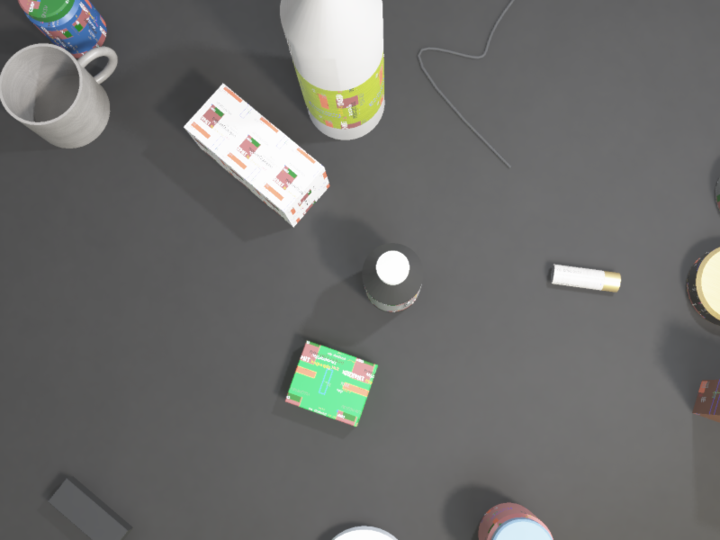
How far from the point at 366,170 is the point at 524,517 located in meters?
0.40

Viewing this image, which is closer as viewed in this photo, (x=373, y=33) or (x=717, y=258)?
(x=373, y=33)

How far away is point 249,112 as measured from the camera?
2.790 ft

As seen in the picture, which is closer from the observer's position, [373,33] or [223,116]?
[373,33]

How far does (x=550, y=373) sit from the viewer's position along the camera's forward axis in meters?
0.88

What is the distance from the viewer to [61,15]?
2.803ft

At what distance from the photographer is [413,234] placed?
90.7 centimetres

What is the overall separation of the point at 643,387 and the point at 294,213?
415 mm

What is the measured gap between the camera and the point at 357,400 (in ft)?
2.81

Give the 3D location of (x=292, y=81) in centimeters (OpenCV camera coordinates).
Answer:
(-7.8, -21.5, 93.7)

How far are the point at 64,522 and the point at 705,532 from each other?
67.4 cm

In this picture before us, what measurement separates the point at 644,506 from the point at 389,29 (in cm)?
59.1

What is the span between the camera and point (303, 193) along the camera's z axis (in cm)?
84.4

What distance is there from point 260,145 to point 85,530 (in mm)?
440

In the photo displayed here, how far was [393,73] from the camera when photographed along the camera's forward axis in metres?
0.93

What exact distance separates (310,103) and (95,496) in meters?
0.47

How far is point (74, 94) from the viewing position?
940 mm

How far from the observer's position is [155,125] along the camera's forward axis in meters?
0.94

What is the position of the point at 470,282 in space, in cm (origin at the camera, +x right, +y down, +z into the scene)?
(12.0, 1.3, 89.7)

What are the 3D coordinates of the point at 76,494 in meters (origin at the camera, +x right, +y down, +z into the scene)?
(-0.297, 0.235, 0.861)
